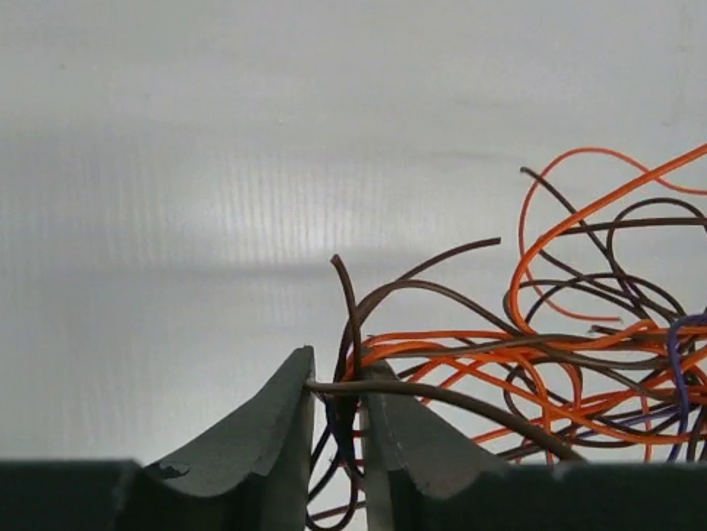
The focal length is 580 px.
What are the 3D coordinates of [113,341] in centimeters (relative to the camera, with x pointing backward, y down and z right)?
(-25.5, 3.5, -11.1)

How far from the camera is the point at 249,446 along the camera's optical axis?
82 millimetres

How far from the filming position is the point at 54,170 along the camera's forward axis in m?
0.24

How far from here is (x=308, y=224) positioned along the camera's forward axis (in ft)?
0.92

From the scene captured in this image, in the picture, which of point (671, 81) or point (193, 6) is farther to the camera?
point (671, 81)

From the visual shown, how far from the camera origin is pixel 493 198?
31.0 centimetres

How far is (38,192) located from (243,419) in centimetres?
19.8

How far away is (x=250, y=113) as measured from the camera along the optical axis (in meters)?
0.27

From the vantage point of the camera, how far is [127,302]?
0.840 feet

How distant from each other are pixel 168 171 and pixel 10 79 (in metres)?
0.07

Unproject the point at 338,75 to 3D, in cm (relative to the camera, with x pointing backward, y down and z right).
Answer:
(-28.0, -9.1, -0.9)

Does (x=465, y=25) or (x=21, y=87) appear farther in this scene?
(x=465, y=25)

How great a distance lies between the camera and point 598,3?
1.053ft

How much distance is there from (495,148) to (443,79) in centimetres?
4.5

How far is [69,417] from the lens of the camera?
0.825 ft

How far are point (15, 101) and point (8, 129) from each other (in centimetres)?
1.2

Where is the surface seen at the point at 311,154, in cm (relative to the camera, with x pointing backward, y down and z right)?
(-27.8, -5.3, -2.2)

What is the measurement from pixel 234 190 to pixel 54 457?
5.78 inches

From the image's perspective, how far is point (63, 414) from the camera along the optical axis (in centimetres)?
25.1

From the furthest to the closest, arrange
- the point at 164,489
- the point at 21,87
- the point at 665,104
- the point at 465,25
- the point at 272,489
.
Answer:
the point at 665,104, the point at 465,25, the point at 21,87, the point at 272,489, the point at 164,489

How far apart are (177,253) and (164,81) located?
0.253 ft

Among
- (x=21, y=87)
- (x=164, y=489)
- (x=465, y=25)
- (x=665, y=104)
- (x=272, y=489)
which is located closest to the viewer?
(x=164, y=489)

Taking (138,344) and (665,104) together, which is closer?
(138,344)
